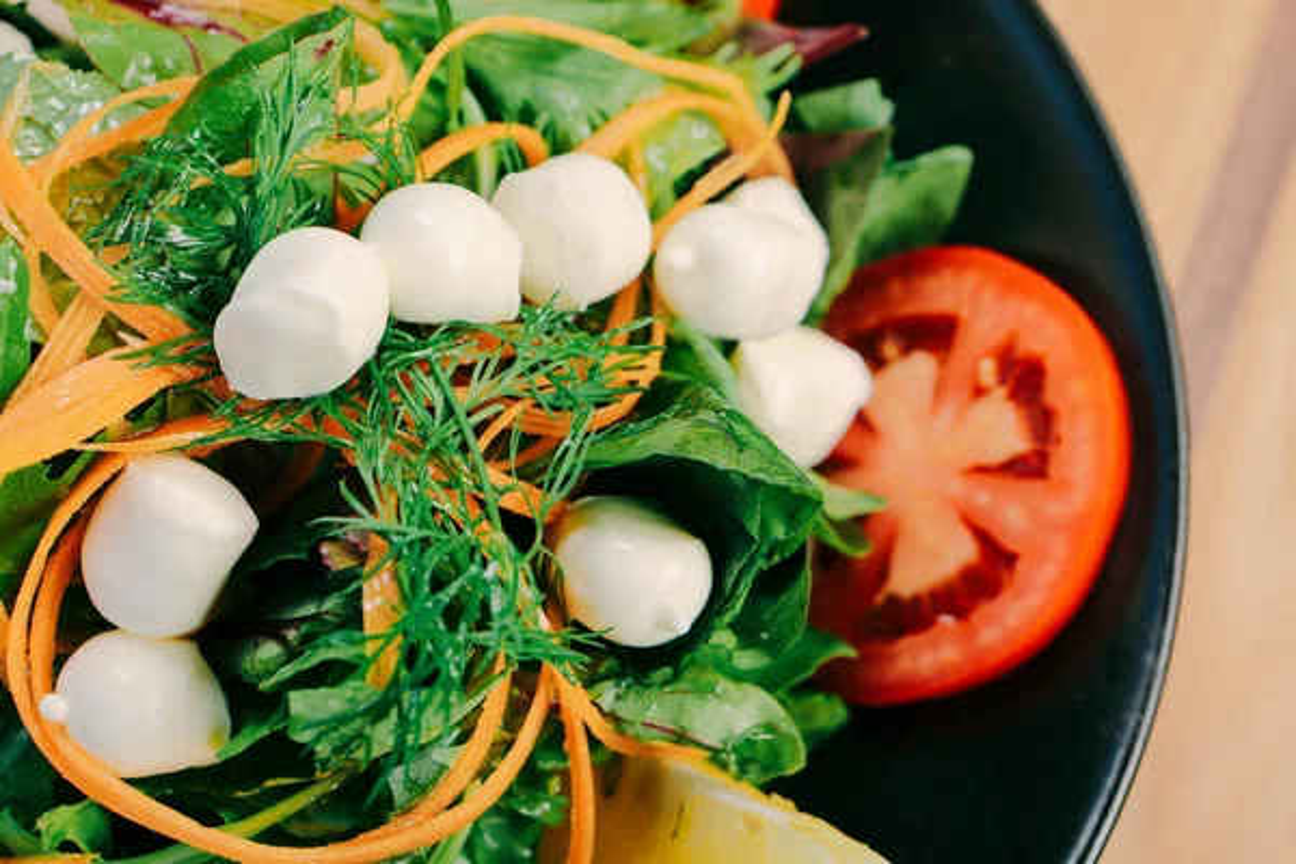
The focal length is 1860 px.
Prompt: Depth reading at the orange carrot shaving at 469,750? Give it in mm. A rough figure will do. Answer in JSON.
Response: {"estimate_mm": 252}

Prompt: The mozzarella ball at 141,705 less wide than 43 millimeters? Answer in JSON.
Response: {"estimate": true}

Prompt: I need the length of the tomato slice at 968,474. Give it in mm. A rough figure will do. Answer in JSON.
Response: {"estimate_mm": 71}

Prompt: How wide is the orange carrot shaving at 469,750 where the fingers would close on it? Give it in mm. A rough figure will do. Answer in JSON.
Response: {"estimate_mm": 3}

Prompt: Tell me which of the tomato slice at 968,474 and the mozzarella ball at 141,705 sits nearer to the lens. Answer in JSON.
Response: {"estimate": "mozzarella ball"}

